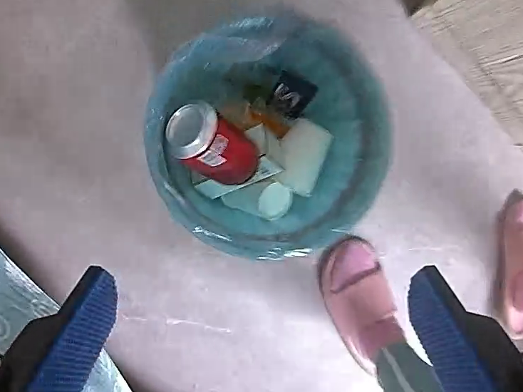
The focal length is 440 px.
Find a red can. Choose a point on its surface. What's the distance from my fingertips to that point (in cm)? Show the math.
Where the fingertips would meet: pixel (267, 296), depth ≈ 13.1 cm
Red can: pixel (203, 140), depth ≈ 43.7 cm
Ahead = object depth − fingertip depth = 43.7 − 13.1 = 30.6 cm
Right of the fingertips ≈ -6.4 cm
Down from the fingertips ≈ -7.5 cm
Total distance = √(ahead² + right² + down²) = √(30.6² + (-6.4)² + (-7.5)²) = 32.1 cm
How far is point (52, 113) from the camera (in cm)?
64.8
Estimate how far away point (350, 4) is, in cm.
70.2
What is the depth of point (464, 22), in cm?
58.5
